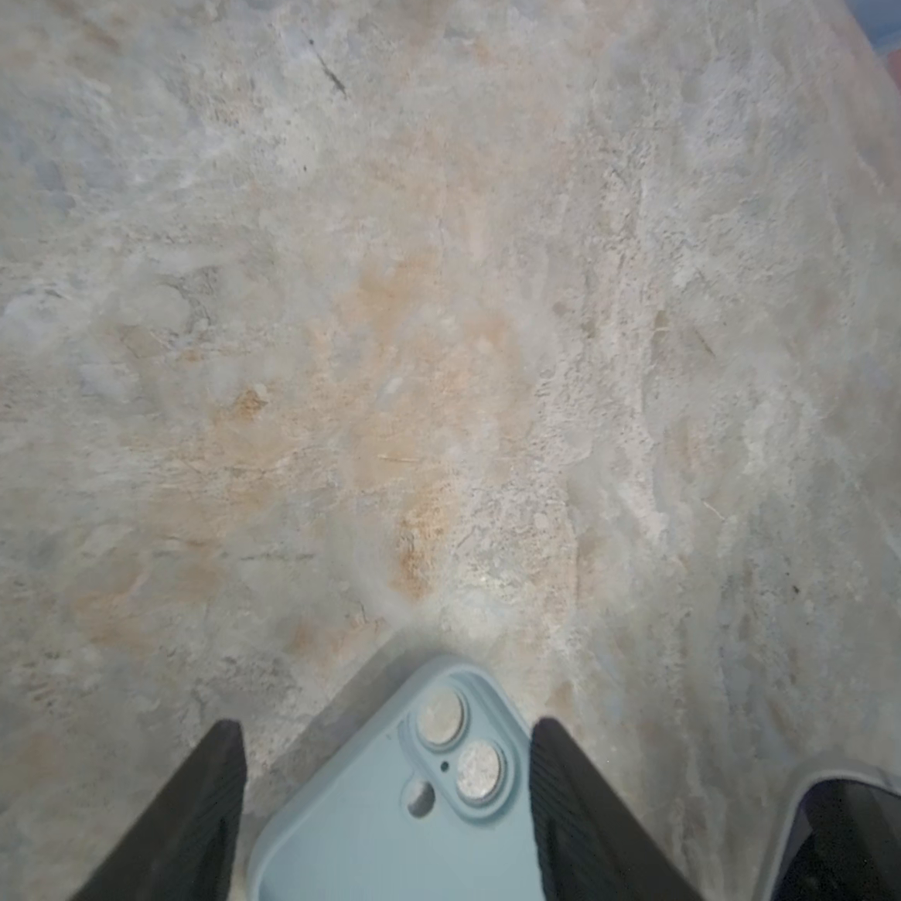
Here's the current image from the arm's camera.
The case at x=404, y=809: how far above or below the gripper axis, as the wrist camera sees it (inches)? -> Down 2.0 in.
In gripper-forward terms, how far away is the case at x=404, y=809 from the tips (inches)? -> 0.8 in.
